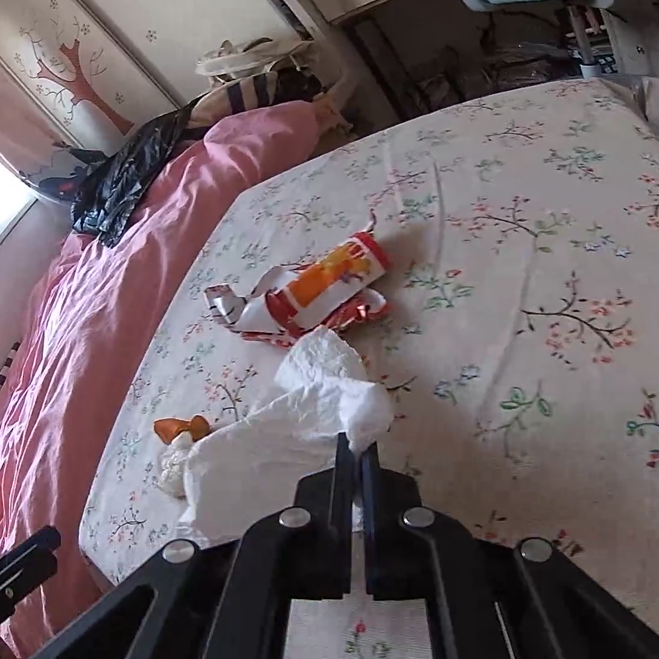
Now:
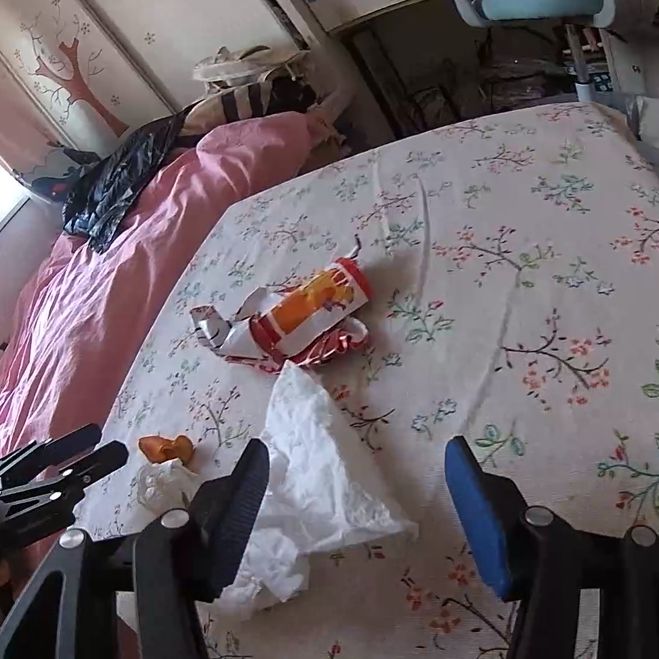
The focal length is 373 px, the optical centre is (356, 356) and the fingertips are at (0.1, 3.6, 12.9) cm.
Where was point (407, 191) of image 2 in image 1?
[419, 168]
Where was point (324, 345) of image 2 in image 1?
[342, 315]
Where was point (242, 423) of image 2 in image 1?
[261, 401]
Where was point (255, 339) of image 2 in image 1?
[271, 313]
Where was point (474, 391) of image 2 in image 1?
[497, 355]
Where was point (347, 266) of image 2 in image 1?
[363, 239]
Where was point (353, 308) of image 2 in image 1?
[371, 280]
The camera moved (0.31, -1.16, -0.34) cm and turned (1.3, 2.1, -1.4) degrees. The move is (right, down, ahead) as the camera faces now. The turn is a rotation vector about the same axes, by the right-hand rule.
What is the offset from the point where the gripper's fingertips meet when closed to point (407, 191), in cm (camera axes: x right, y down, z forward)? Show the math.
Same point in image 1: (419, 168)
Lens distortion: too large to triangulate
Depth ~ 29.6 cm
Right of the camera ~ 4.4 cm
Down from the camera ~ -14.2 cm
Offset = (right, down, depth) - fingertips = (4.4, -14.2, 29.6) - (0.1, 3.6, 12.9) = (4.3, -17.8, 16.7) cm
If I closed now, would that point be between the fingertips? no
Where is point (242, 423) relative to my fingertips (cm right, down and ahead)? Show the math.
Same point in image 1: (261, 401)
Lens distortion: too large to triangulate
Depth ~ 22.9 cm
Right of the camera ~ -7.3 cm
Down from the camera ~ 4.3 cm
Offset = (right, down, depth) - fingertips = (-7.3, 4.3, 22.9) - (0.1, 3.6, 12.9) = (-7.4, 0.7, 10.0) cm
If I closed now, would that point be between the fingertips? no
